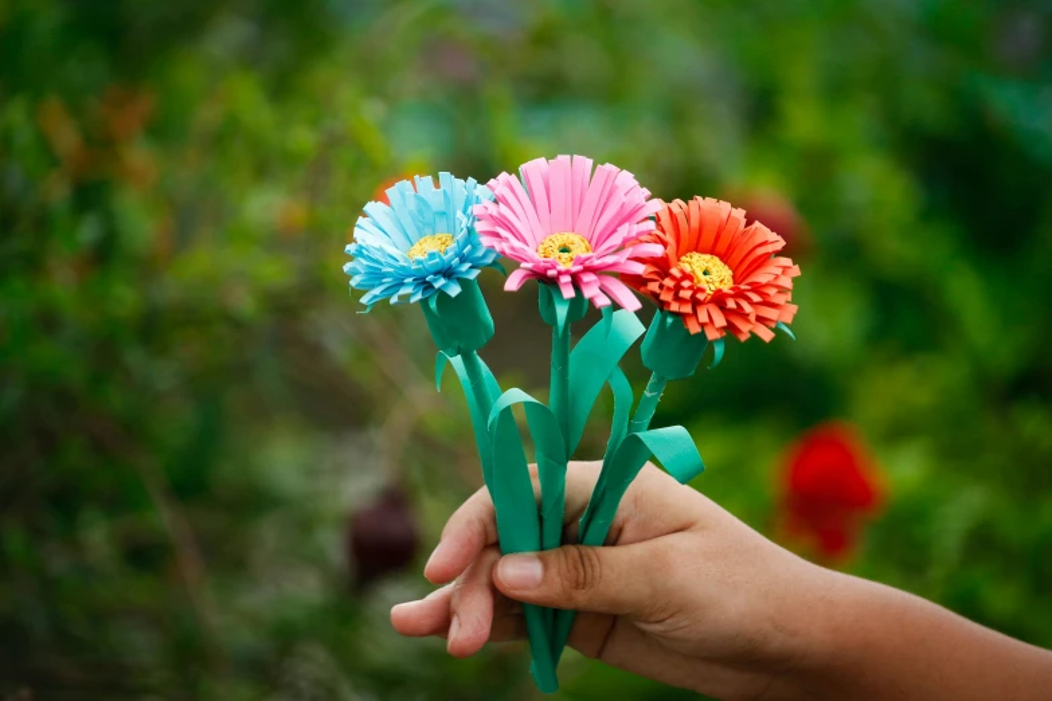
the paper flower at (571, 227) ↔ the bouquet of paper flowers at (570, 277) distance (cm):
4
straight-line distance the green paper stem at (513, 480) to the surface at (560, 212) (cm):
10
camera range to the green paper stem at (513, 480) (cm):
55
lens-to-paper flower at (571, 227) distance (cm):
52
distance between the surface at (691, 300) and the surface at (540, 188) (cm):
7
